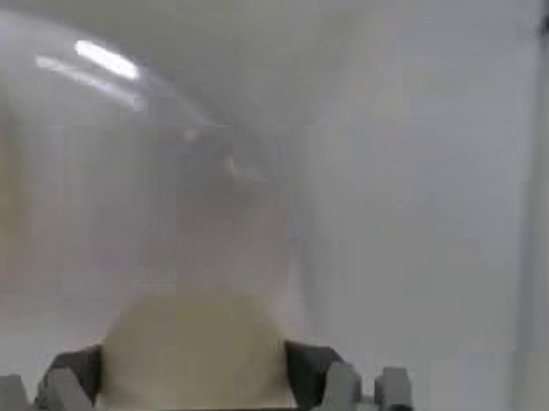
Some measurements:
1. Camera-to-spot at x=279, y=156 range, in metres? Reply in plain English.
The spot at x=279, y=156 sits 0.322 meters from the camera.
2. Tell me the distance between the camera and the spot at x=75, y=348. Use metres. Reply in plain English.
The camera sees the spot at x=75, y=348 at a depth of 0.269 meters.
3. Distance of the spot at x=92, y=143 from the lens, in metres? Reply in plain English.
By my estimate, the spot at x=92, y=143 is 0.273 meters from the camera.
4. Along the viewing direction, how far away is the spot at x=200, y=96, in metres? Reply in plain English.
Relative to the camera, the spot at x=200, y=96 sits at a depth of 0.307 meters.
